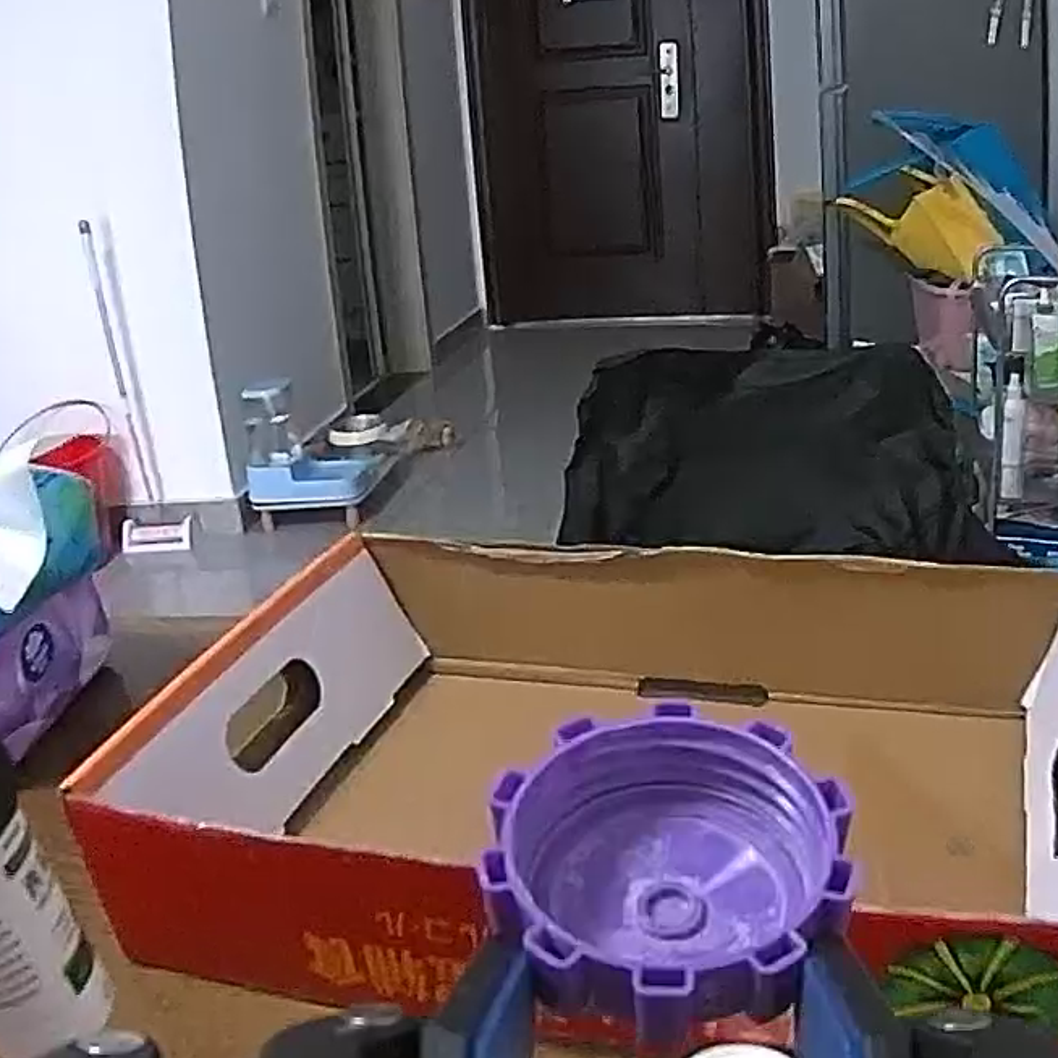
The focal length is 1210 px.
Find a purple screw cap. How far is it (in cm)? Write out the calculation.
Pixel: (665, 869)
Endpoints: (487, 907), (842, 844)
Span in the image = √((842 - 487)² + (907 - 844)²) = 361 px
Physical span ≈ 4.7 cm
Distance from the camera = focal length · physical span / span in the image = 1210 · 4.7 / 361 = 15.8 cm
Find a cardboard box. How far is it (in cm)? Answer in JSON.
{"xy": [1007, 753], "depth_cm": 49.8}
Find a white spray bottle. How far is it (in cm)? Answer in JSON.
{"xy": [10, 942], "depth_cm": 18.9}
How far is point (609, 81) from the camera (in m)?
4.329
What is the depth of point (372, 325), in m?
3.840
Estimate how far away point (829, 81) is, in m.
2.699
